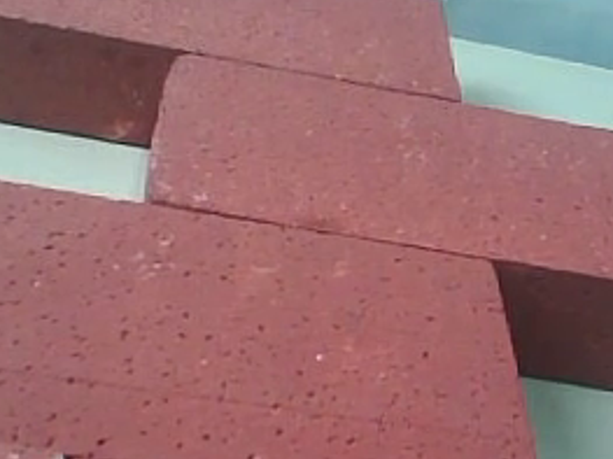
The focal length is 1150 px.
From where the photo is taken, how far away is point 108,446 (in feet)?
0.967

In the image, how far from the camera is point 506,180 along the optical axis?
451 mm

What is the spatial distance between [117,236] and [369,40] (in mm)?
212

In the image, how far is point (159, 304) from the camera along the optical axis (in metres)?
0.347

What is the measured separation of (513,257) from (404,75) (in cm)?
14.0

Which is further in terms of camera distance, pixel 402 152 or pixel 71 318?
pixel 402 152

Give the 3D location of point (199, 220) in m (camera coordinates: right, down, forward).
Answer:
(-0.036, -0.003, 0.388)

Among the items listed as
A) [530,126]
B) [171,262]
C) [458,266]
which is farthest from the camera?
[530,126]

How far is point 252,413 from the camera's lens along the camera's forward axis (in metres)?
0.314

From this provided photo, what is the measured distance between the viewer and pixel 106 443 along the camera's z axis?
295mm

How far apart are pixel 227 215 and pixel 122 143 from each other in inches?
5.76

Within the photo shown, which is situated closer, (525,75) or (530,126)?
(530,126)

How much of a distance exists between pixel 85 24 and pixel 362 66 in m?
0.122

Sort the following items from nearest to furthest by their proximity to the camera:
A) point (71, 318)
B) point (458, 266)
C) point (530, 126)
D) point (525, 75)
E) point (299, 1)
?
point (71, 318) < point (458, 266) < point (530, 126) < point (299, 1) < point (525, 75)

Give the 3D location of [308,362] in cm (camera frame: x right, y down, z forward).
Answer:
(0.1, 3.9, 33.7)

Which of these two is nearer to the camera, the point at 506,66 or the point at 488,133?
the point at 488,133

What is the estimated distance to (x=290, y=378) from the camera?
0.329 meters

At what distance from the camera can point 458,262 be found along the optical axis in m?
0.397

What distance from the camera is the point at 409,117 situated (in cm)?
48.2

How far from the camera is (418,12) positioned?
581mm

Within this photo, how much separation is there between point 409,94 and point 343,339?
18.3 cm

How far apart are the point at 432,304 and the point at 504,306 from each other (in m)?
0.050

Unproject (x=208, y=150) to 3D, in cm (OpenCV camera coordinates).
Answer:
(-3.6, -3.0, 43.0)
